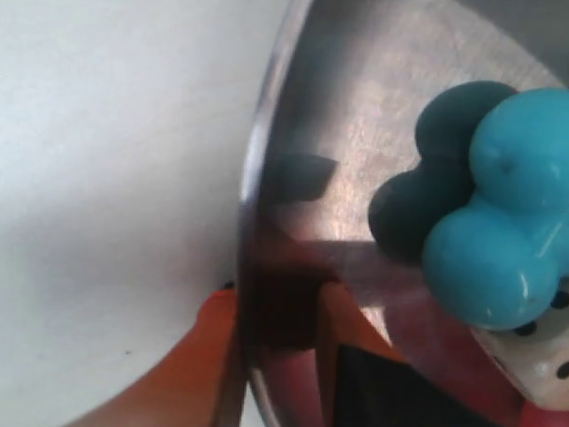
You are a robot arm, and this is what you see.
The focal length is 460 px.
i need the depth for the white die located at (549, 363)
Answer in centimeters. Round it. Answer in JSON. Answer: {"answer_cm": 12}
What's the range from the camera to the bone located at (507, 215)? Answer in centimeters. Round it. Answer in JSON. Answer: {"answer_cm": 11}
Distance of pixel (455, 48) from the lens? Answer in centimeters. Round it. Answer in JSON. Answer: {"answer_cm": 12}
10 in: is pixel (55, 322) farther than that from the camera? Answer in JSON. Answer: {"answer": false}
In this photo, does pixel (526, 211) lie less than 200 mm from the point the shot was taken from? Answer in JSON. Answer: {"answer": true}
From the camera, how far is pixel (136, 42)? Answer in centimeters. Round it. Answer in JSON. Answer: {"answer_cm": 10}
